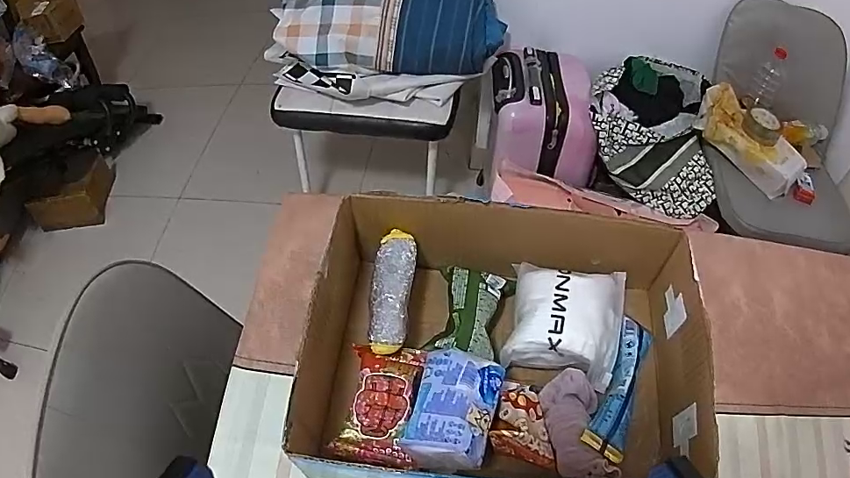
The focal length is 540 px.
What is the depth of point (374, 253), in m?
0.574
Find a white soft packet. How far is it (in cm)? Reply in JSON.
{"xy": [566, 314], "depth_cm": 48.8}
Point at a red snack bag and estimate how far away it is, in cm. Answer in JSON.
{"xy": [381, 405], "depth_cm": 46.9}
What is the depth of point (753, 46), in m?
1.018
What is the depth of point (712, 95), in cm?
110.1
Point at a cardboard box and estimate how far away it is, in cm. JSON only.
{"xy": [79, 203], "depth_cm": 149.6}
